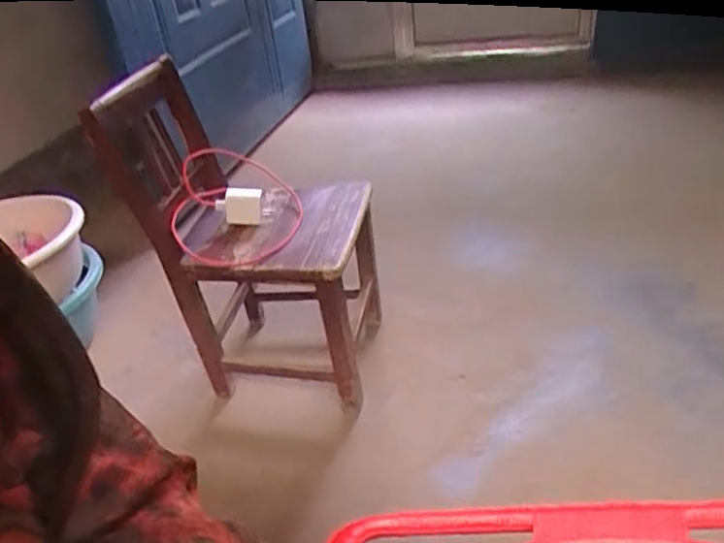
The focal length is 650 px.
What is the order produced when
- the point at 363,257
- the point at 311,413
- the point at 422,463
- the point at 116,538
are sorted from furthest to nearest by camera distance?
the point at 363,257 → the point at 311,413 → the point at 422,463 → the point at 116,538

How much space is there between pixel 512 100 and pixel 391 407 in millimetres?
1876

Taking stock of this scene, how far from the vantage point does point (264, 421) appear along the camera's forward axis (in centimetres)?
133.7

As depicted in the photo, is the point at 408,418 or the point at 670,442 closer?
the point at 670,442

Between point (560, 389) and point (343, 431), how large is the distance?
413 millimetres

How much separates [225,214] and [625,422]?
0.79 m

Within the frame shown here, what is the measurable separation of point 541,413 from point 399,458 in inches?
10.44

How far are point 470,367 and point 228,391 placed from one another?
1.709 feet

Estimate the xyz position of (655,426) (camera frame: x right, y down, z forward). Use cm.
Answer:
(49.8, 26.3, 110.7)

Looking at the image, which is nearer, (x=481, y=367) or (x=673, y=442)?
(x=673, y=442)

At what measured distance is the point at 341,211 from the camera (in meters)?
1.25

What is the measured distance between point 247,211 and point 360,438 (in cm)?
47.0

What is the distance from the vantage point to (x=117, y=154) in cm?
100.5

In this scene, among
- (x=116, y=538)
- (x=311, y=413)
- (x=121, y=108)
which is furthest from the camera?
(x=311, y=413)

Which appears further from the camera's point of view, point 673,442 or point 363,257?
point 363,257

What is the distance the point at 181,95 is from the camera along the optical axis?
3.785ft

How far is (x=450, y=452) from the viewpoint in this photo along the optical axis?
3.702ft

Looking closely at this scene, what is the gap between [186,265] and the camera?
43.64 inches

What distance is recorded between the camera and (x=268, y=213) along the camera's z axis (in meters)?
1.28

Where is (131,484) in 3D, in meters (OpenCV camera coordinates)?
(-0.108, 0.100, 0.306)

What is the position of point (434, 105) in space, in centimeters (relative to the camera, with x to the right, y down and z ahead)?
(31.6, -72.7, 284.8)

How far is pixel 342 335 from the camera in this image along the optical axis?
1.11 m

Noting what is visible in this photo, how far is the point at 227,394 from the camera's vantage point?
127.8 cm
